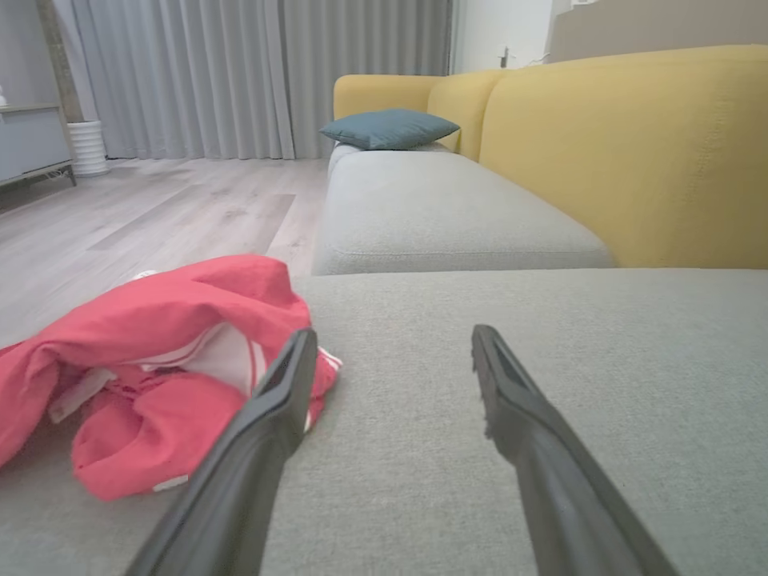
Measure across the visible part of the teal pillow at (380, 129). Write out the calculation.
Actual size: about 64.2 cm
Edges: (321, 129), (457, 129)
Size in the image = 457 - 321 = 136 px
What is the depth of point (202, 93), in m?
3.27
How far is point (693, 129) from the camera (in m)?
0.60
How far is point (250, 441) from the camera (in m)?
0.07
